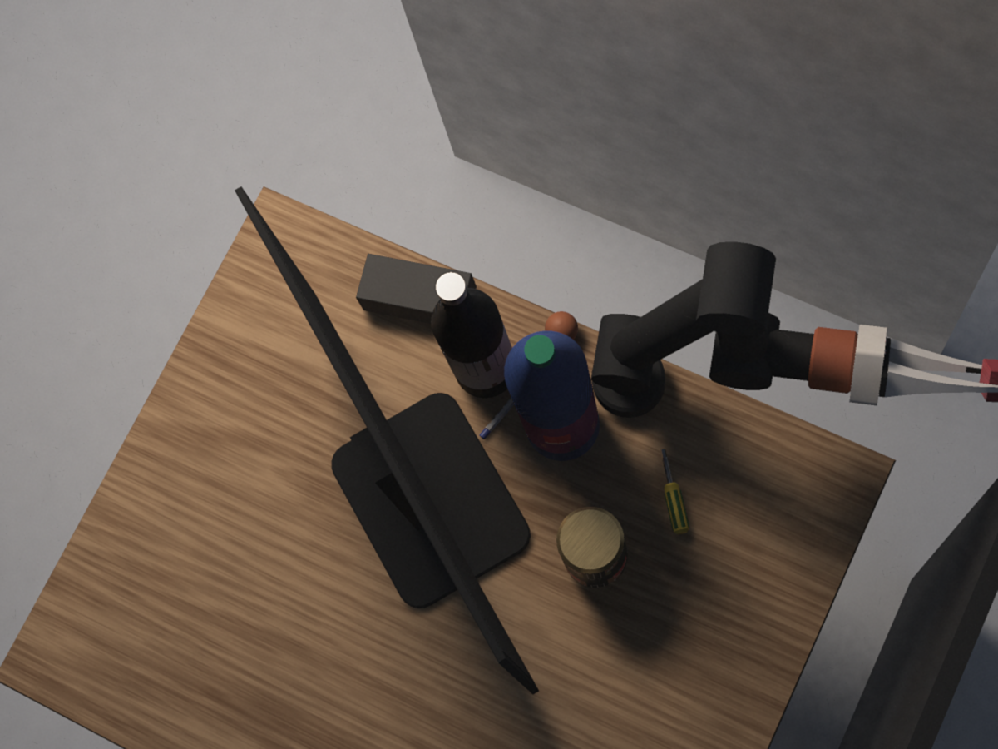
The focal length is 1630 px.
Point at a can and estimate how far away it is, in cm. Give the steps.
Pixel: (592, 547)
Opposite edges: (561, 557), (624, 536)
Size in pixels = √((624 − 561)² + (557 − 536)²) = 66 px
True size ≈ 7.2 cm
Distance from the camera = focal length × true size / size in pixels = 1630 × 7.2 / 66 = 177.8 cm
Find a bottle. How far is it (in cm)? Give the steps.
Pixel: (471, 336)
Opposite edges: (442, 349), (501, 319)
Size in pixels = √((501 − 442)² + (349 − 319)²) = 66 px
True size ≈ 7.2 cm
Distance from the camera = focal length × true size / size in pixels = 1630 × 7.2 / 66 = 177.8 cm
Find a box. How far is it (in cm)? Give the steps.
Pixel: (402, 287)
Opposite edges: (411, 319), (421, 264)
Size in pixels = √((421 − 411)² + (319 − 264)²) = 56 px
True size ≈ 6.7 cm
Distance from the camera = focal length × true size / size in pixels = 1630 × 6.7 / 56 = 195.0 cm
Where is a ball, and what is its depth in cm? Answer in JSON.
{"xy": [562, 324], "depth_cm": 192.0}
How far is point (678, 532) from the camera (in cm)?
186.2
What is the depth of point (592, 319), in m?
2.664
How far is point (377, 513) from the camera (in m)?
1.913
